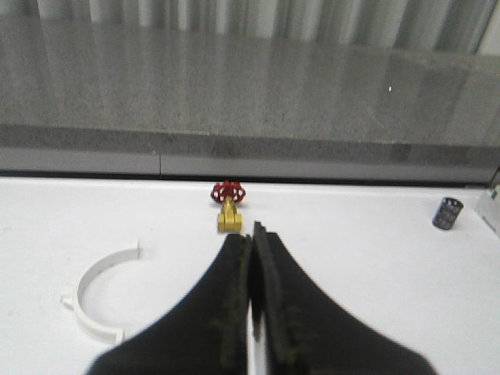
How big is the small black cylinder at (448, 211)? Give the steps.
Physical size ≈ 5.1 cm
Edge pixels: (440, 228), (455, 198)
Apparent size = √((455 - 440)² + (228 - 198)²) = 34 px
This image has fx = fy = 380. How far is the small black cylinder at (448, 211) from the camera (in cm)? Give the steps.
Depth = focal length × physical size / apparent size = 380 × 5.1 / 34 = 57.0 cm
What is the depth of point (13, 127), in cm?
54.7
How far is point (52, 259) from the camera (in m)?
0.47
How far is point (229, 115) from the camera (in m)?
0.63
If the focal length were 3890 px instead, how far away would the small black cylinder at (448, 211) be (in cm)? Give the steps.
Depth = focal length × physical size / apparent size = 3890 × 5.1 / 34 = 583.5 cm
